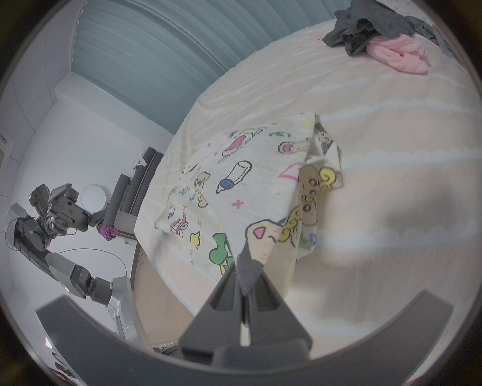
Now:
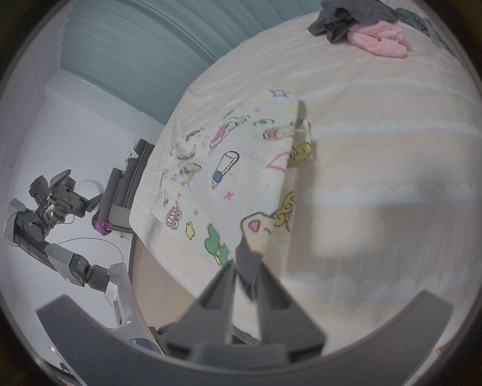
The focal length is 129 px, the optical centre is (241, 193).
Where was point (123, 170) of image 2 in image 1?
[131, 177]
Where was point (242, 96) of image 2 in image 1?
[258, 110]
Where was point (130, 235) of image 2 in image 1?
[134, 242]
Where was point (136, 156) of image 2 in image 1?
[144, 164]
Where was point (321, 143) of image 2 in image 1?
[355, 175]
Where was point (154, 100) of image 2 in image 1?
[163, 109]
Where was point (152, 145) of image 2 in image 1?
[161, 154]
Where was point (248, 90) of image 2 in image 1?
[265, 105]
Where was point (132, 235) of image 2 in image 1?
[136, 244]
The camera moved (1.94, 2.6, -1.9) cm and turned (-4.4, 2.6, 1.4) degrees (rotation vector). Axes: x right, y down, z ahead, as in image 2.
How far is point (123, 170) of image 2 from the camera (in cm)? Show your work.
Same point in image 1: (131, 177)
Lens distortion: too large to triangulate
Depth by eye ≈ 168.6 cm
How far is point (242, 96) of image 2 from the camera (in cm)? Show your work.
Same point in image 1: (258, 110)
Lens distortion: too large to triangulate
Depth by eye ≈ 26.1 cm
